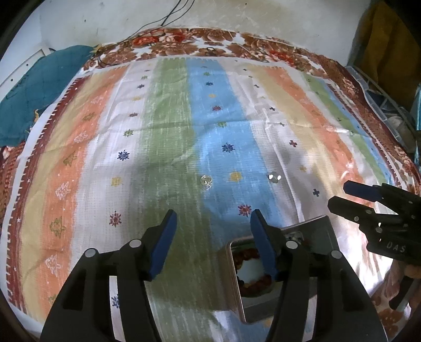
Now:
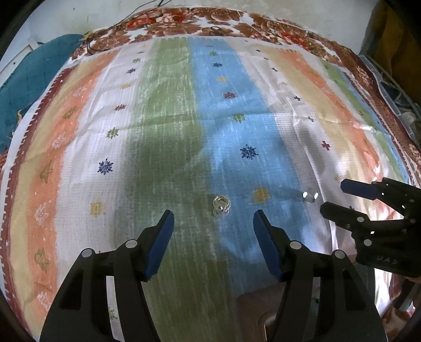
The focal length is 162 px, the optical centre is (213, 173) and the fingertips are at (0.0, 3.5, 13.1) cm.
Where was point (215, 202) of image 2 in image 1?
[202, 179]
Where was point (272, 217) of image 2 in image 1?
[244, 192]
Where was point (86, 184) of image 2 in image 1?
[107, 166]
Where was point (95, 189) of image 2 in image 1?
[115, 169]
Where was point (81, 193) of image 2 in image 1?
[103, 173]
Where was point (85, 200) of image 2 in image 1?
[107, 177]
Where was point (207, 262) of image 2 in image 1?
[194, 218]
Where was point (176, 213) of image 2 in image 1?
[174, 185]
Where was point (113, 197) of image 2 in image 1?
[129, 174]
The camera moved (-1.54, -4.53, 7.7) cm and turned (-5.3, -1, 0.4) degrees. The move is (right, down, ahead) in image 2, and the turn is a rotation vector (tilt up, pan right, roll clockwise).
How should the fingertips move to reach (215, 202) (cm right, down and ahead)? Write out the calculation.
Match in image 1: (202, 179)
Lens distortion: small
With the camera's turn undone = (202, 179) rotated by (5.3, 1, -0.4) degrees = (205, 164)
Disparity in y = 164 - 202 = -38 px
Pixels from centre = 164 - 173 = -9 px
Depth = (focal length * move down - pixels from centre * move ahead) / disparity = (162 * (-4.53) - (-9) * 7.7) / (-38) = (-733.86 - (-69.3)) / (-38) = -664.56 / (-38) = 17.5 cm
Right of the camera = (x - centre x) * depth / focal length = (215 - 213) * 17.5 / 162 = 0.2 cm
Down from the camera = (y - centre y) * depth / focal length = (202 - 173) * 17.5 / 162 = 3.1 cm
Offset = (right, down, depth) - fingertips = (0.2, 3.1, 17.5) - (0.0, 3.5, 13.1) = (0.2, -0.4, 4.4) cm
Would the fingertips close on that exact spot? no
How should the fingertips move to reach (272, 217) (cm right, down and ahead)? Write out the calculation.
Match in image 1: (244, 192)
Lens distortion: too large to triangulate
Depth by eye: about 17.1 cm
Right of the camera: about 6.8 cm
Down from the camera: about 5.0 cm
Offset = (right, down, depth) - fingertips = (6.8, 5.0, 17.1) - (0.0, 3.5, 13.1) = (6.8, 1.5, 4.0) cm
Would the fingertips close on that exact spot? no
